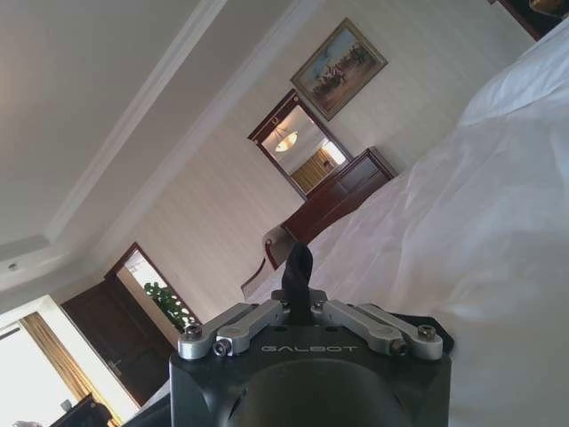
1. farther from camera: the spot at pixel (68, 170) than the spot at pixel (265, 208)? (Y/N)
N
2. What's the camera depth reading for the spot at pixel (306, 175)? Reply in plain English.
Somewhere near 381 cm.
3. What's the depth to the spot at pixel (331, 82)? Reply in plain English.
Around 353 cm.
4. What's the range from the camera to the spot at pixel (246, 163)? Reply in plain English.
Somewhere near 404 cm.
5. Distance of the spot at pixel (510, 300) from the lens? Reply in plain English.
Somewhere near 23 cm.
